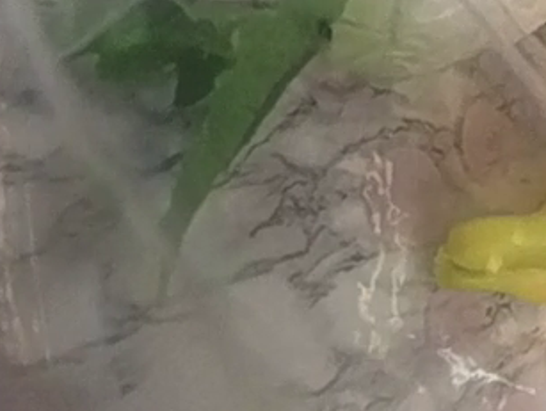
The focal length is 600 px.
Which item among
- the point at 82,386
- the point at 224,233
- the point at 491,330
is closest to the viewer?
the point at 82,386

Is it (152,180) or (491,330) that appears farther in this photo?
(491,330)

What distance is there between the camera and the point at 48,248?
4.27 inches

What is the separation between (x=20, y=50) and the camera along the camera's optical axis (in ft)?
0.365

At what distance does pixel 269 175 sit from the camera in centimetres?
13.5

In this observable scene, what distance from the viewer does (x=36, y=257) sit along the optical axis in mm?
107

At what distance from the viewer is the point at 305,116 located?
0.466 feet

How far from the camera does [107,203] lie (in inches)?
4.55

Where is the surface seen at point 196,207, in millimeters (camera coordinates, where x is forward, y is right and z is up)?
(125, -16, 0)

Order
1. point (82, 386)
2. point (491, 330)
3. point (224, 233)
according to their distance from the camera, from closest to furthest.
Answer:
point (82, 386) → point (224, 233) → point (491, 330)

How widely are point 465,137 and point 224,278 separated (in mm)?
84

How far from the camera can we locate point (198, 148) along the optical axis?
127mm

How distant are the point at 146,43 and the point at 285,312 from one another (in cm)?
6.6

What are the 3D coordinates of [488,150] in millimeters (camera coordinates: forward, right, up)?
(167, 62, 17)

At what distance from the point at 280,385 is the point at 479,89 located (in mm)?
103

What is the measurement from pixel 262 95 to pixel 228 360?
57 millimetres

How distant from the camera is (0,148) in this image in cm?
10.7

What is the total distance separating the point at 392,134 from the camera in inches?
6.11

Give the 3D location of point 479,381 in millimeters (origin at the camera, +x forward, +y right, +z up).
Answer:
(158, 58, -50)

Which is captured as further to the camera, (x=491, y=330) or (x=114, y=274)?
(x=491, y=330)
